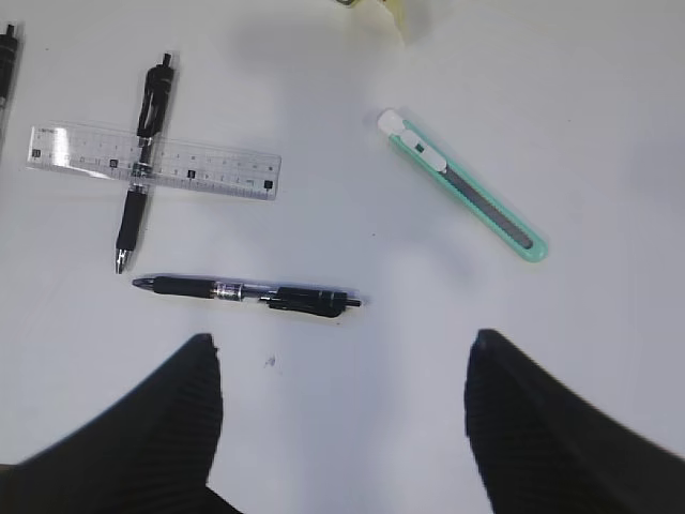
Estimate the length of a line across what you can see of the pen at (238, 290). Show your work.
Real size ~ 14.2 cm
Opposite edges: (141, 277), (355, 307)
Apparent size = sqrt((355 - 141)**2 + (307 - 277)**2) = 216 px
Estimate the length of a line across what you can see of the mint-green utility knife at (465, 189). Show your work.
Real size ~ 12.9 cm
Opposite edges: (381, 114), (543, 258)
Apparent size = sqrt((543 - 381)**2 + (258 - 114)**2) = 217 px
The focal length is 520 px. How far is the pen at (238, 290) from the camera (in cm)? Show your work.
Depth = focal length * real size / apparent size = 520 * 14.2 / 216 = 34.2 cm
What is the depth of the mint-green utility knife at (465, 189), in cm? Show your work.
Depth = focal length * real size / apparent size = 520 * 12.9 / 217 = 30.9 cm
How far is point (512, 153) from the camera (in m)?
0.321
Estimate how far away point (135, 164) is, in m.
0.348
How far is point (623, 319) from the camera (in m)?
0.307
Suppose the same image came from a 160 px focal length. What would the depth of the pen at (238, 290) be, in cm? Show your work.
Depth = focal length * real size / apparent size = 160 * 14.2 / 216 = 10.5 cm
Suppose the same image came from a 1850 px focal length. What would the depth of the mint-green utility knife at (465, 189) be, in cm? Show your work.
Depth = focal length * real size / apparent size = 1850 * 12.9 / 217 = 110.0 cm
